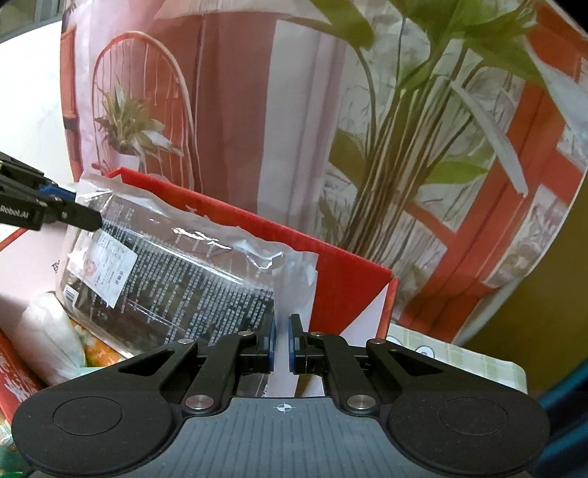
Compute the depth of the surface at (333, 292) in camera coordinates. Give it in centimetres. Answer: 21.9 centimetres
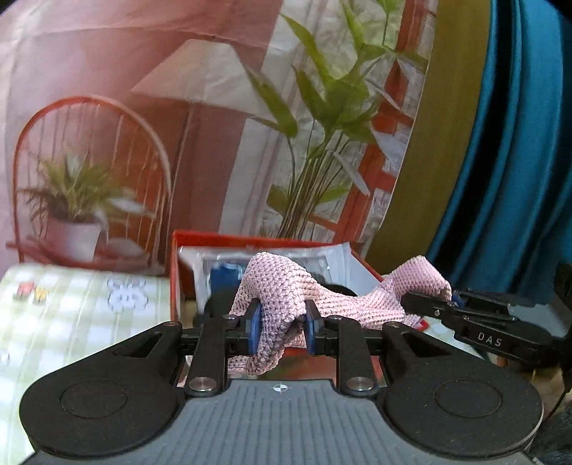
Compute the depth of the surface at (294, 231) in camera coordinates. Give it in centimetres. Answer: 60.1 centimetres
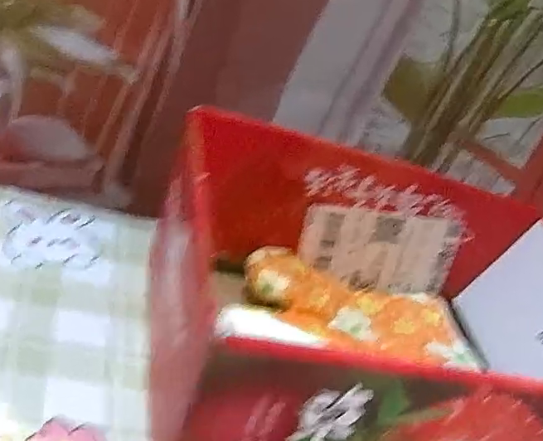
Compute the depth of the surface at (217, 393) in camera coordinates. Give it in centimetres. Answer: 22.8 centimetres
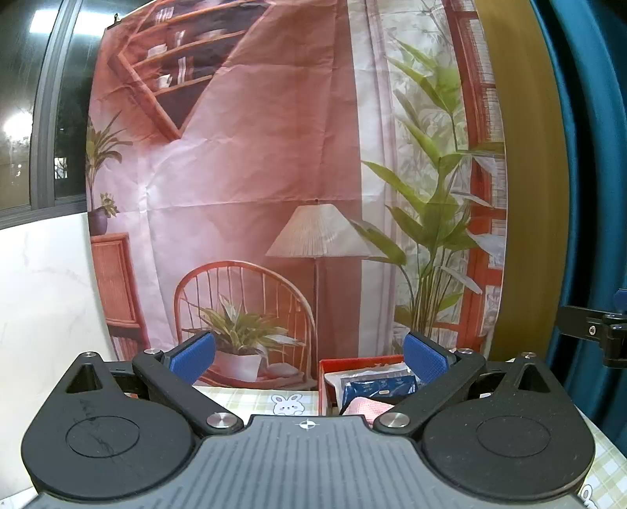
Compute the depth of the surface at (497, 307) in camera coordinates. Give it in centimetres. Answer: 61.7 centimetres
